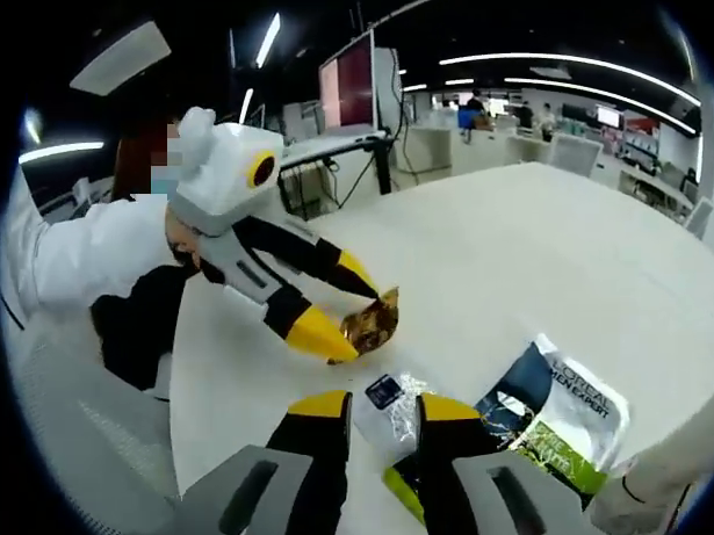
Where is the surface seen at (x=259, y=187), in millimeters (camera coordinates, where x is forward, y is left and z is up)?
(157, 69, 56)

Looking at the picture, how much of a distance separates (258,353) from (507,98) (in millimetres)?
5625

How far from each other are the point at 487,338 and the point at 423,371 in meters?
0.06

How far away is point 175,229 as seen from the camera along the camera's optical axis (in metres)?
0.15

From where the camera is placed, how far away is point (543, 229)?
0.968ft

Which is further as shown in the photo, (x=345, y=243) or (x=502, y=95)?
(x=502, y=95)

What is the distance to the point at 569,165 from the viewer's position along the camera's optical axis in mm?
1047

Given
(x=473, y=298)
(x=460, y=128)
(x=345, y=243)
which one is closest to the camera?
(x=473, y=298)

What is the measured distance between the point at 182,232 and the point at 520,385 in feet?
0.88

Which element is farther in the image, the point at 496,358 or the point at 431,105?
the point at 431,105

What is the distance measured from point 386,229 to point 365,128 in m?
0.27

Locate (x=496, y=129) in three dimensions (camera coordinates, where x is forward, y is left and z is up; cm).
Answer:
(201.4, -144.2, 151.4)

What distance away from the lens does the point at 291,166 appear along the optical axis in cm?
41.6

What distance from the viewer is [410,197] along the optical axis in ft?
1.54

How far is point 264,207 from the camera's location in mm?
191

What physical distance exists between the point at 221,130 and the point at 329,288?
0.20 metres

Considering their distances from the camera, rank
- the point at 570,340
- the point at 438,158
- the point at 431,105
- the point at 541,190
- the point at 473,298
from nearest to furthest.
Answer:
the point at 570,340
the point at 473,298
the point at 541,190
the point at 438,158
the point at 431,105

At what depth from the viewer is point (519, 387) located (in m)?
0.13

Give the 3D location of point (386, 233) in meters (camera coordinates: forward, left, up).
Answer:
(0.355, -0.042, 0.049)

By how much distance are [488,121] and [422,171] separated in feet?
4.71

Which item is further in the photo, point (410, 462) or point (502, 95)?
point (502, 95)

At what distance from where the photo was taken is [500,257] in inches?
10.16

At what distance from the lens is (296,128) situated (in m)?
4.17
